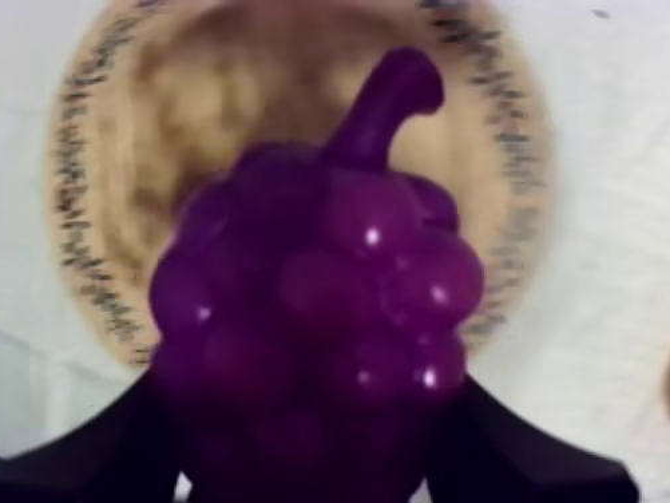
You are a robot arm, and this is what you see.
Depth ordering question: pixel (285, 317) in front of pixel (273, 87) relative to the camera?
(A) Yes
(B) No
A
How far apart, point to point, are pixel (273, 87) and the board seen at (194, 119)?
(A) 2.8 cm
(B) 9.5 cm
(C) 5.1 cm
C
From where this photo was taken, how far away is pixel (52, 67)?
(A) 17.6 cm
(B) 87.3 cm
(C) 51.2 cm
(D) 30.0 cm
D
